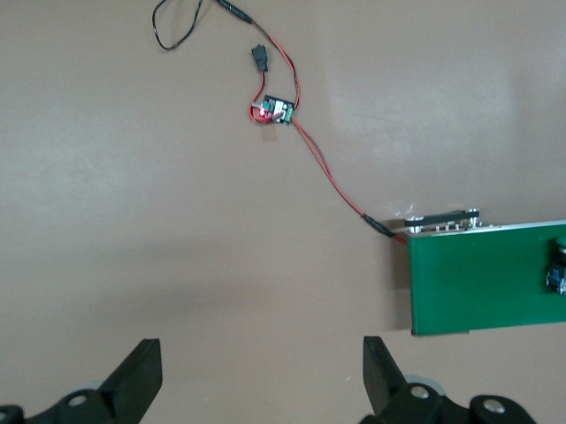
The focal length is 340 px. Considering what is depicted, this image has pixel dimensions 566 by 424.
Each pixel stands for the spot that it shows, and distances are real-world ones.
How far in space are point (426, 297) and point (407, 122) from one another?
0.27 metres

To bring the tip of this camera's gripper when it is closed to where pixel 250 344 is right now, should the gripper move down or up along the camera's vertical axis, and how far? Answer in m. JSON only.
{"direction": "down", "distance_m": 0.156}

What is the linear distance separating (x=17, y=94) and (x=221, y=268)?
1.402 feet

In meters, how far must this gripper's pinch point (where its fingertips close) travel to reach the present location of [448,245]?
0.41

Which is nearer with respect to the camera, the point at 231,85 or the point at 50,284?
the point at 231,85

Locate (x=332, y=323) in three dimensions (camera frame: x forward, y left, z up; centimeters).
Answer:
(57.6, -7.9, -18.2)

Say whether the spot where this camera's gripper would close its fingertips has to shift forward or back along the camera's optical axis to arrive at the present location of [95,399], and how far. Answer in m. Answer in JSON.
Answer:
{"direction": "back", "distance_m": 0.060}

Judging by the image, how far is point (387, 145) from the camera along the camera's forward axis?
544mm

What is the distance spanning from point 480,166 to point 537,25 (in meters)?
0.23

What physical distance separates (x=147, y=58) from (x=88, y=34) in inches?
3.85

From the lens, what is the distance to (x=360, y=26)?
52.5 cm

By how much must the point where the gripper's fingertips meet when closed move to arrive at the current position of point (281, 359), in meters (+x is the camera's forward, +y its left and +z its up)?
(0.420, -0.003, -0.183)

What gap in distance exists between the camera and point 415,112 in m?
0.54

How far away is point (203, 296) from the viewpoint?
0.57 meters

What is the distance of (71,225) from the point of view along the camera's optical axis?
0.56 m

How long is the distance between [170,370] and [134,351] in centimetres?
51.8

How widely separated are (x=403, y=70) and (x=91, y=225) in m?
0.56

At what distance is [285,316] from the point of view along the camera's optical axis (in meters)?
0.58

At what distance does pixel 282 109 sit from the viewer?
0.53 meters

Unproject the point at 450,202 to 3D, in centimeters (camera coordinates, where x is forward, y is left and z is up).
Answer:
(55.2, -26.7, 2.1)

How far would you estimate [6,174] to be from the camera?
555 mm

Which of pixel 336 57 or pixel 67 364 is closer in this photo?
pixel 336 57

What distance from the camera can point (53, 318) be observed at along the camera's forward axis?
581 millimetres

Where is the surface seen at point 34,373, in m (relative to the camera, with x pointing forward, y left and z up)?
(0.591, 0.437, -0.274)
